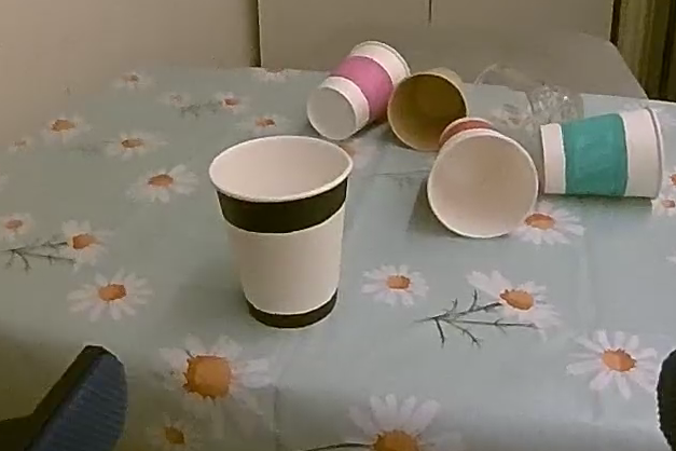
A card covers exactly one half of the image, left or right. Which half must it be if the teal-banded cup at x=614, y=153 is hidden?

right

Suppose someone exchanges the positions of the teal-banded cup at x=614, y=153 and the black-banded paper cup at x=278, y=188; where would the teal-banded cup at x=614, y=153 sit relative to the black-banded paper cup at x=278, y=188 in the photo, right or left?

left

